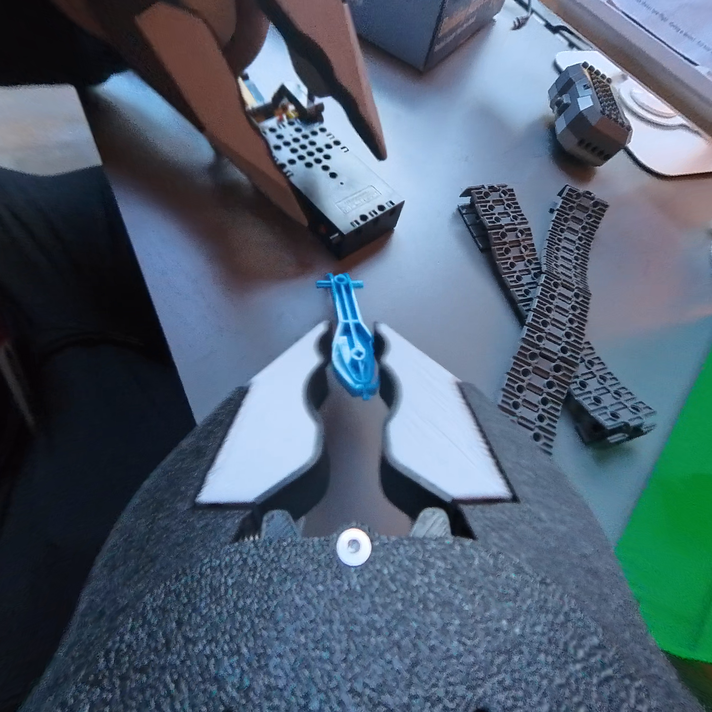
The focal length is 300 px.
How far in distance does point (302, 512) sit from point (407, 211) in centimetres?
23.1

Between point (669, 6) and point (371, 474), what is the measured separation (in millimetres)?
447

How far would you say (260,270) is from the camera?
19.5 centimetres

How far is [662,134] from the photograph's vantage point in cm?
34.0

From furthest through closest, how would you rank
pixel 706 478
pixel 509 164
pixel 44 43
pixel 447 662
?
pixel 509 164, pixel 44 43, pixel 706 478, pixel 447 662

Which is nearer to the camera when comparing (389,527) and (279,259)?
(389,527)

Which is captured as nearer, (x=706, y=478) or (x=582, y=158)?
(x=706, y=478)

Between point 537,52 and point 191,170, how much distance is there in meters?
0.470

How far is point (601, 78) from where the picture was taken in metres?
0.299

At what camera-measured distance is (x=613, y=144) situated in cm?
27.2

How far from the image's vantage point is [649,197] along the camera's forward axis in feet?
0.976

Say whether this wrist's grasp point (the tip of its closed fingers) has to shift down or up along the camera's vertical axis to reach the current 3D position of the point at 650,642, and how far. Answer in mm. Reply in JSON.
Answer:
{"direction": "down", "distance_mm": 57}

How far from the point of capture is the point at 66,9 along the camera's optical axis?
6.28 inches

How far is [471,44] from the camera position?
36.7cm

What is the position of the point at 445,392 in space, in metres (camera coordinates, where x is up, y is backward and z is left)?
(-0.011, -0.092, -0.028)

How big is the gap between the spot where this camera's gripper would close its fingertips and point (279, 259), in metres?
0.087

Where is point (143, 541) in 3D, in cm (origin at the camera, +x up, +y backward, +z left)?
(-3.5, -5.6, 4.0)

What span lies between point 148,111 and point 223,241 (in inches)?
5.67

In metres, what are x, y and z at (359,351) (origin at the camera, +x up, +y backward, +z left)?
(0.002, -0.143, -0.002)

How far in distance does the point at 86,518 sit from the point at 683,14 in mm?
594

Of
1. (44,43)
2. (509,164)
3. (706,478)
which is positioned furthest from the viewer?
(509,164)

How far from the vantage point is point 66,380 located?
0.236 m

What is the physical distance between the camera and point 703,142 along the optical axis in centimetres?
34.4

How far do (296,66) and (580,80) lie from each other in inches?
11.16

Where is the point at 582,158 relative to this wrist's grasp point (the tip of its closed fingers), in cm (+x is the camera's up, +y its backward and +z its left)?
(17.7, -13.6, -21.9)

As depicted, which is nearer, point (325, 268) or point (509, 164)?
point (325, 268)

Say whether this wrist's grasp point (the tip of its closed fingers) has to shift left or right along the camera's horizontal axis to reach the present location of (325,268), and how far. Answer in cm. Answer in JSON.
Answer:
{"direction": "left", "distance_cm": 2.1}
